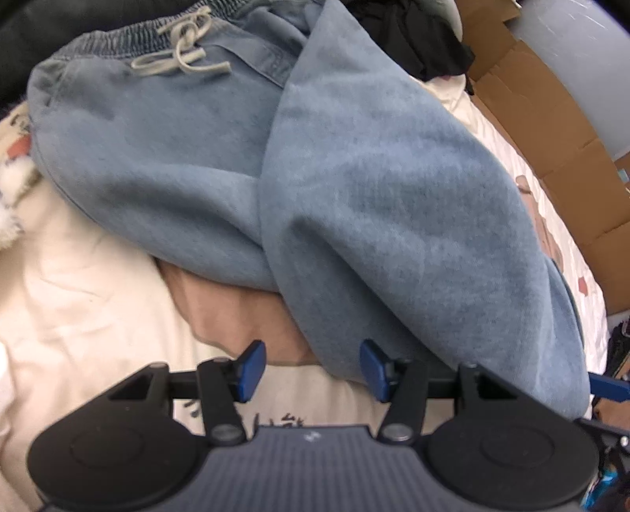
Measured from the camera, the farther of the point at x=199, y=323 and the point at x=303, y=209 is the point at x=199, y=323.
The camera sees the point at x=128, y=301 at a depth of 16.5 cm.
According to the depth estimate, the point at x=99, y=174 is 14.0 cm from the camera.
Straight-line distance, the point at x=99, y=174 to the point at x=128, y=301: 8.7 cm.
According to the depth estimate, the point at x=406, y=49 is 32.9 cm from the camera.
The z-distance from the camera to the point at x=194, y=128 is 19.4 cm.
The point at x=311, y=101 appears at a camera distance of 18.3 cm.
